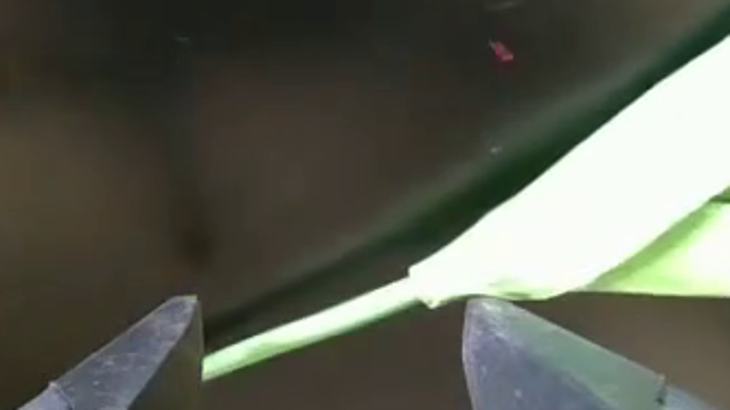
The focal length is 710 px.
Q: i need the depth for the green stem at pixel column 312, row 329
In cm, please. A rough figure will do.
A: 13 cm
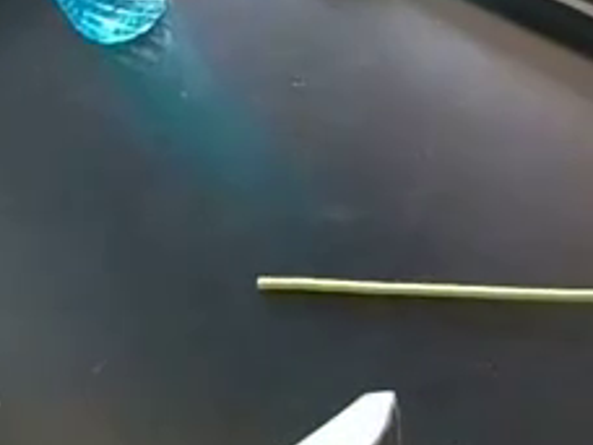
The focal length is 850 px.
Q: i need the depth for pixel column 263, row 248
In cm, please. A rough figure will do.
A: 42 cm
